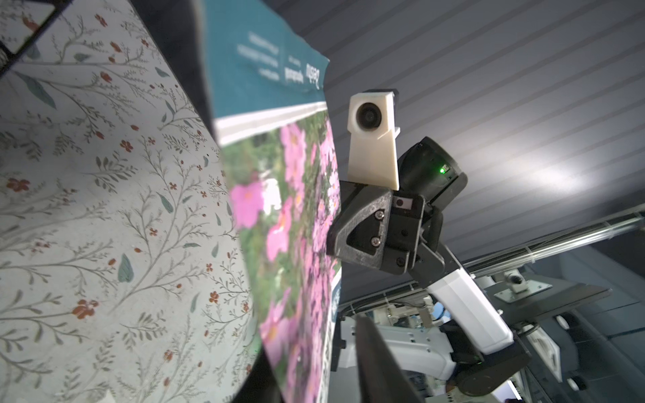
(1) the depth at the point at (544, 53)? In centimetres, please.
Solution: 46.6 cm
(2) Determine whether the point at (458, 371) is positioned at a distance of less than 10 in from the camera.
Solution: No
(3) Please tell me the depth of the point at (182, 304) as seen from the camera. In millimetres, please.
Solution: 313 mm
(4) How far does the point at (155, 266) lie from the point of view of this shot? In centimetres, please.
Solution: 29.8 cm
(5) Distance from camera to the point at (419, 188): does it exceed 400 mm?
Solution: No
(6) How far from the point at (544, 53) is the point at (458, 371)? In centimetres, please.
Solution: 60.7 cm
